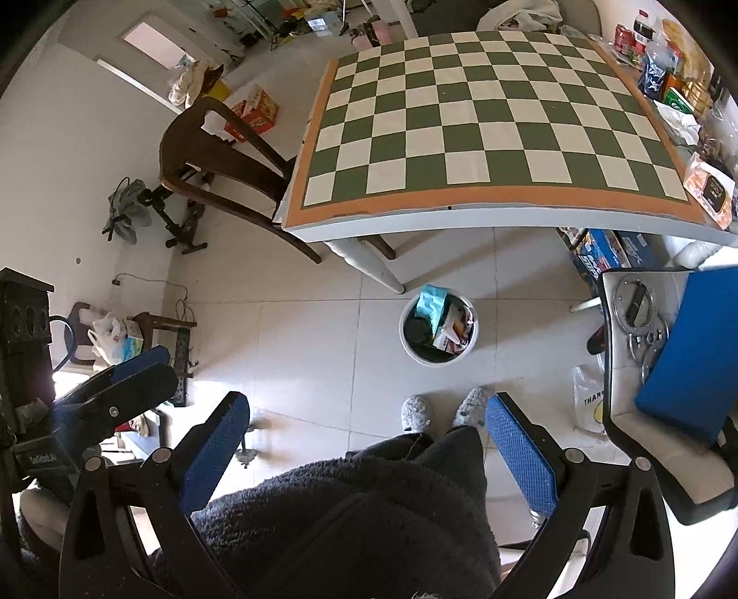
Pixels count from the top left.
viewer distance to the point at (309, 231) ... 57 cm
farther object (the point at (389, 254) | the point at (239, 331)) ... the point at (239, 331)
the point at (595, 411) range from camera ... 76 cm
the point at (335, 332) to the point at (380, 85) depth separation ... 76 cm
